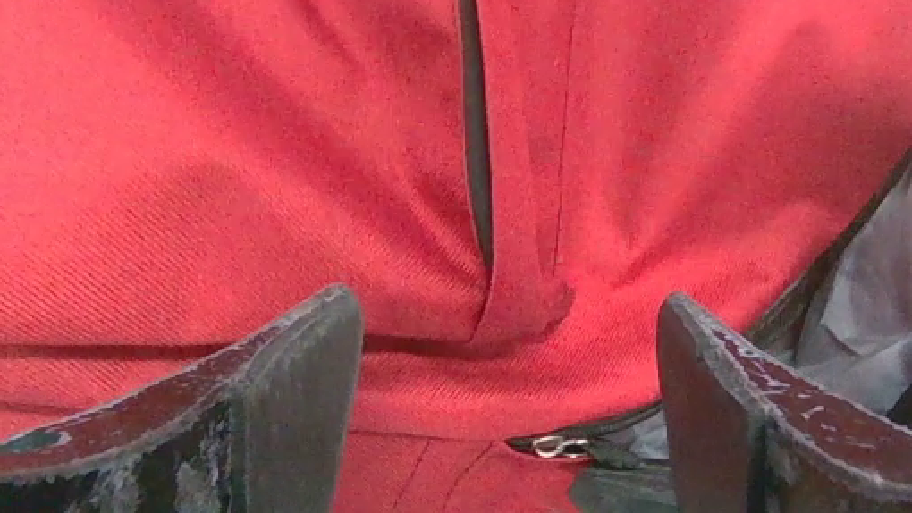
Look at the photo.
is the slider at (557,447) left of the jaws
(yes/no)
no
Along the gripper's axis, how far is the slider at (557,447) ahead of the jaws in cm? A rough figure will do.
2 cm
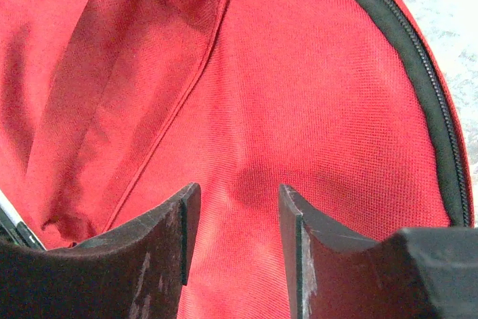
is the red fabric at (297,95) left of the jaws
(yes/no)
no
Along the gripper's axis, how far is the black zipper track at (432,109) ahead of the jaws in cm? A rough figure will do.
1 cm
